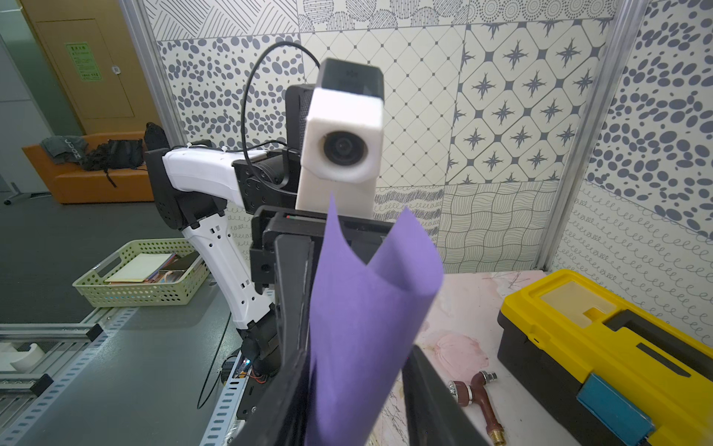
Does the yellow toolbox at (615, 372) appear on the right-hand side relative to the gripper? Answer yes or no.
yes

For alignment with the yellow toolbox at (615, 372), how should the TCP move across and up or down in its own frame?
Go 35.1 cm right and 23.6 cm down.

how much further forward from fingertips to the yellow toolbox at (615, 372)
The yellow toolbox at (615, 372) is 15.4 cm ahead.

